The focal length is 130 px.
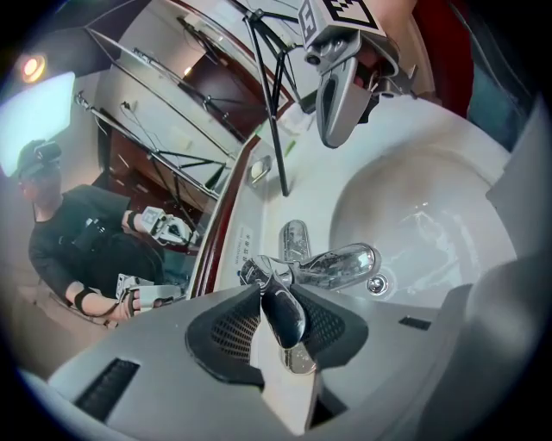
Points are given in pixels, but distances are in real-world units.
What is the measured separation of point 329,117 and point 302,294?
0.181 meters

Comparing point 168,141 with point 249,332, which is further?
point 168,141

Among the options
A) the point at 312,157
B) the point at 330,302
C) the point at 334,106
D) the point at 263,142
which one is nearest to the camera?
the point at 330,302

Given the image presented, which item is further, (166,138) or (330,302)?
(166,138)

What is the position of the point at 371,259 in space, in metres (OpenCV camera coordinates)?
(0.076, 0.031, 0.084)

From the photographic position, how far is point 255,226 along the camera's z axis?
1.057 ft

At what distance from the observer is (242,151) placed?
0.410 meters

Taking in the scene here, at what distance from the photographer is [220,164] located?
0.704 meters

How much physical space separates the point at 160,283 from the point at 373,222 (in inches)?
32.59

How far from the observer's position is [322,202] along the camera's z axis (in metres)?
0.262

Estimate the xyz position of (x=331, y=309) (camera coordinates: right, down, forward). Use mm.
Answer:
(35, 54, 65)

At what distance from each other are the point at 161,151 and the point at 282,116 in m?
0.551

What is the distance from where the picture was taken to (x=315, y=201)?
0.905ft

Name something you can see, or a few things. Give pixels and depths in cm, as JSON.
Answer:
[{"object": "faucet handle", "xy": [284, 313], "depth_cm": 9.1}]

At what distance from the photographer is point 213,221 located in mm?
235

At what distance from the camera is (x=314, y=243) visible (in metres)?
0.228

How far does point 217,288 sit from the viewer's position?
0.603ft

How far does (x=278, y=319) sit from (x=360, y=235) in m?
0.179
